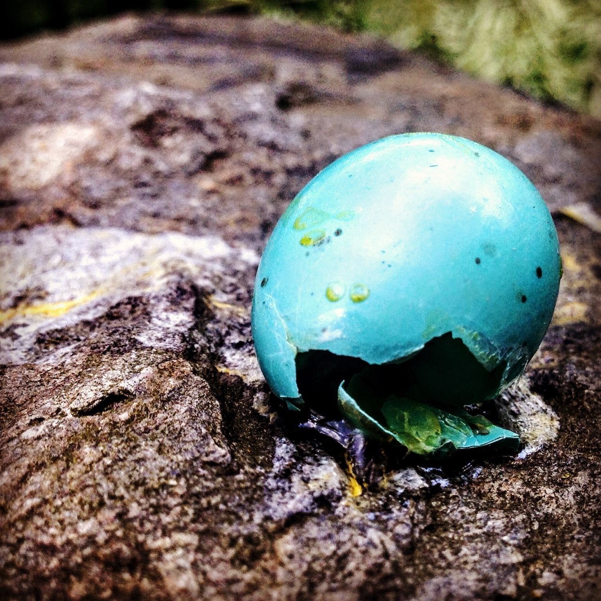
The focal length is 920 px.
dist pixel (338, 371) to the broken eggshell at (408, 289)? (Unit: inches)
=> They're about 0.3 inches apart.
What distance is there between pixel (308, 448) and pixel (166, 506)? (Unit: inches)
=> Around 0.5 inches.
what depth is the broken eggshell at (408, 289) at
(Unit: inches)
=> The depth is 2.5 inches.
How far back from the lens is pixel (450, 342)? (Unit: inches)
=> Pixel (450, 342) sits about 2.5 inches away.
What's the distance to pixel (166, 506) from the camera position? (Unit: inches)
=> The depth is 2.4 inches.
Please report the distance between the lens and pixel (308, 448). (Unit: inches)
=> The camera is 2.6 inches from pixel (308, 448).
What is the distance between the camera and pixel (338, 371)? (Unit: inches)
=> Depth: 2.5 inches.
